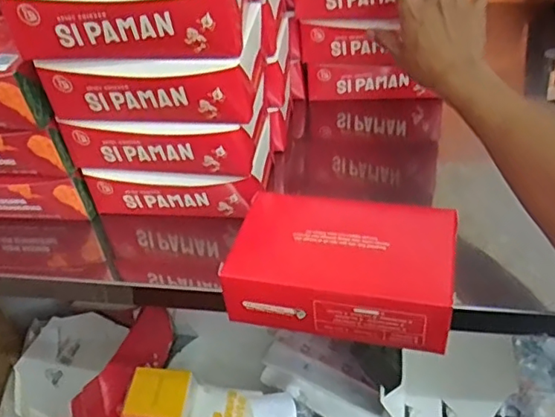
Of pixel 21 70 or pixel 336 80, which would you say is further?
pixel 336 80

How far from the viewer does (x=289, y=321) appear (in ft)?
1.504

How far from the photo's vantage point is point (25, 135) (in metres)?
0.531

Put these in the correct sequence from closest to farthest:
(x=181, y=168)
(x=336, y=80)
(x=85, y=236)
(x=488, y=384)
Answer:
1. (x=181, y=168)
2. (x=85, y=236)
3. (x=336, y=80)
4. (x=488, y=384)

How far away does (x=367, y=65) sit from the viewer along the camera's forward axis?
715 mm

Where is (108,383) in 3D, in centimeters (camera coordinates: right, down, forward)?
(-30.3, 31.5, 102.5)

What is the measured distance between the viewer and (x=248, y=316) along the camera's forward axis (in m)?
0.469

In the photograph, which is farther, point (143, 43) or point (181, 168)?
point (181, 168)

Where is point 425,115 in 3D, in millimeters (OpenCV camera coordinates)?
(196, -123, 755)

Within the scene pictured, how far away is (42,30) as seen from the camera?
0.438m

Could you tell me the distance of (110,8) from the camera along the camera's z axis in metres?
0.419

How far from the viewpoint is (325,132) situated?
2.546 feet

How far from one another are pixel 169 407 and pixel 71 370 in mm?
362

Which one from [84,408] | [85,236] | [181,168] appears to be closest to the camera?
[181,168]

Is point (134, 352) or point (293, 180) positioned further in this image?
point (134, 352)

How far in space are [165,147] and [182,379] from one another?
51.6 centimetres

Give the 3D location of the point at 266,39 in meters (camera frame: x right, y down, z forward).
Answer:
(-0.011, -0.166, 0.560)

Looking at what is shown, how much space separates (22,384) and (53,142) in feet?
2.286

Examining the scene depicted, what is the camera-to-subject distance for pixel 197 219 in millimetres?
597

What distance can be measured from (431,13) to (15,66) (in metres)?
0.389

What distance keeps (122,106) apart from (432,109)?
1.391 feet

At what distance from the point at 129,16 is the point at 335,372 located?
30.81 inches

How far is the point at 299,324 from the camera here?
0.456 m
